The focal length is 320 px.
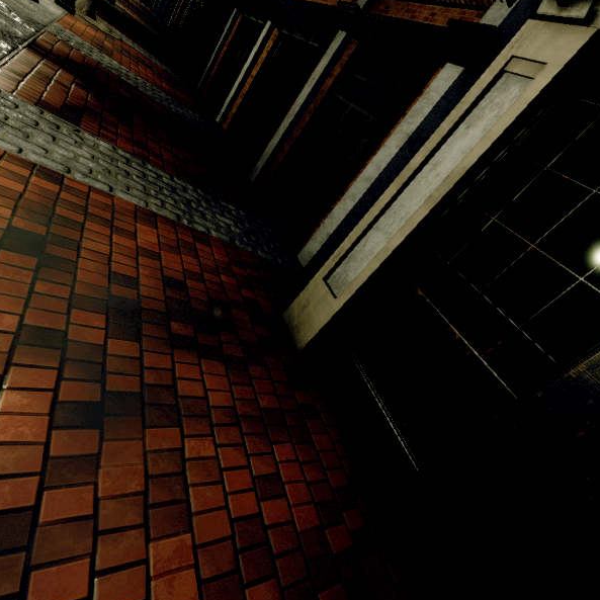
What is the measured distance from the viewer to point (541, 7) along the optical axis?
6.88 ft

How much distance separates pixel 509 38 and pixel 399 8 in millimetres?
2252

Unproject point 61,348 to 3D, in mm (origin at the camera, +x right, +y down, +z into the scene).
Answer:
(-1273, 259, 1741)

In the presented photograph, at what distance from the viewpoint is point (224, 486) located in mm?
1731

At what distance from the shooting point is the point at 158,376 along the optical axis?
1.96 m

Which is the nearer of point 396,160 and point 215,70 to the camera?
point 396,160

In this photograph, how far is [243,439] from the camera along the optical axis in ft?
6.61

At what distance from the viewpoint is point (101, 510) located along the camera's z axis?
52.8 inches

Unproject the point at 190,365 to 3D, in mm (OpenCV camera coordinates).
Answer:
(-731, 440, 2177)

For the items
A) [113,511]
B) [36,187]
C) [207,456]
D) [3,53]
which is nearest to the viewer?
[113,511]

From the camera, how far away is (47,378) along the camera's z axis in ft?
5.17

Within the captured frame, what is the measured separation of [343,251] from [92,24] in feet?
34.5

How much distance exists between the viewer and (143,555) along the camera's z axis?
1.31 meters

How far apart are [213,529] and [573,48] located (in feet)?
11.1

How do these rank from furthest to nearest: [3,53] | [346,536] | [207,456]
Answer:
[3,53] > [346,536] > [207,456]

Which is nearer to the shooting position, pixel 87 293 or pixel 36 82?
pixel 87 293

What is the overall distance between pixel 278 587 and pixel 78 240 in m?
2.52

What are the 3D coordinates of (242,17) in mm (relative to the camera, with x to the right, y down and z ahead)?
(-1933, -9469, 10865)

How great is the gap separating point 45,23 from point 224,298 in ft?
22.8

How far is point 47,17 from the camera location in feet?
20.6

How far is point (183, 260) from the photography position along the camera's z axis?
306 cm

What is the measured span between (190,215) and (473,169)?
2.94 m

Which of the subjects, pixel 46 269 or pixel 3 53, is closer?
pixel 46 269
